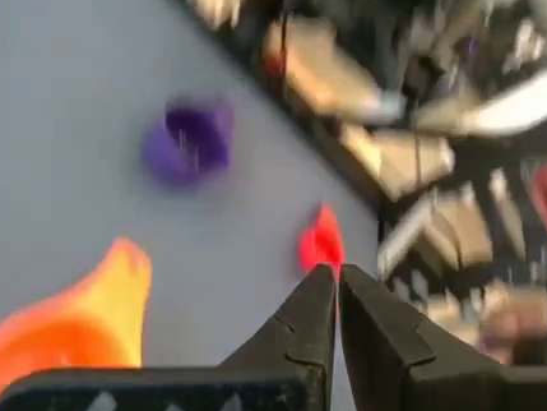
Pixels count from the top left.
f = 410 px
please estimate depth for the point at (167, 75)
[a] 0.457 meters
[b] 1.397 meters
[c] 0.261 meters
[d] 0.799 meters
[a]
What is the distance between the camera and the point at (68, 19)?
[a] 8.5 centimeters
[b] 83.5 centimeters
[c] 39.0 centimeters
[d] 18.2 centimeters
[c]
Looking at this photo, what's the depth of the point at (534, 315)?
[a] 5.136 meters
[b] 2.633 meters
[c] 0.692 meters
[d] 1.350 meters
[c]
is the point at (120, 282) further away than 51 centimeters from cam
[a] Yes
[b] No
[b]
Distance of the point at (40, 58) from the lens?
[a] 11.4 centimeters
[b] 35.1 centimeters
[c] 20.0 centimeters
[b]
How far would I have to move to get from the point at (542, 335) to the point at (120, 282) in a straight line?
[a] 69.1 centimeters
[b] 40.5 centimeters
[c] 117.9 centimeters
[a]
